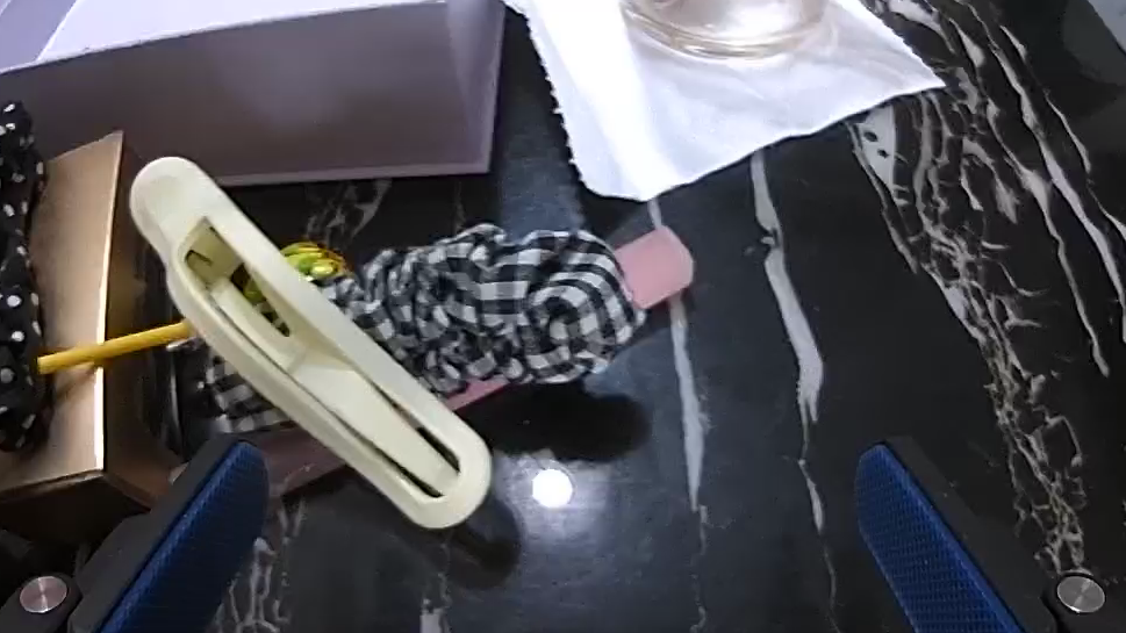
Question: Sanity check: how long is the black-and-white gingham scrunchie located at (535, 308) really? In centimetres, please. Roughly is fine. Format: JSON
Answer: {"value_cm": 5}

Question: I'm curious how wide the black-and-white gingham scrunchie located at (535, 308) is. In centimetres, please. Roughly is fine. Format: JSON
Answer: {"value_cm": 3}

